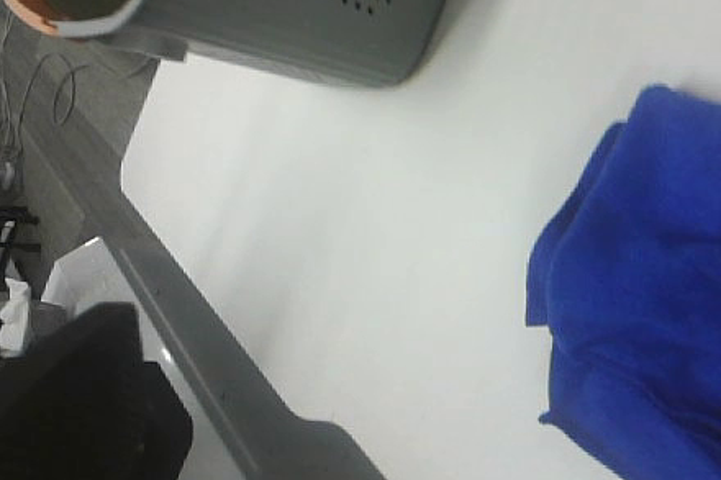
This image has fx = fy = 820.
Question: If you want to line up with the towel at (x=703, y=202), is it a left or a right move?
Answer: right

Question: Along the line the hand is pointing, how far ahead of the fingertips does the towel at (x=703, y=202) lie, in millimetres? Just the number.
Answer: 194

